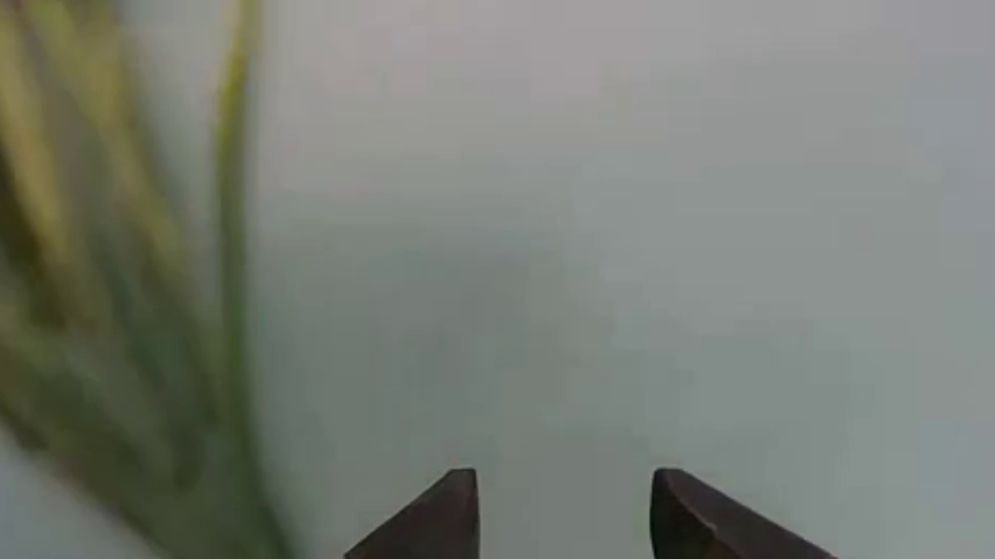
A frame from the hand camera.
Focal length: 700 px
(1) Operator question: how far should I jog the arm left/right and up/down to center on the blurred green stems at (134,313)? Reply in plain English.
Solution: 8 cm to the left and 2 cm up to line up with the blurred green stems at (134,313).
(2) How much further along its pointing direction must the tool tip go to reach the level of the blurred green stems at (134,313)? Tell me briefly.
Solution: 3 cm forward.
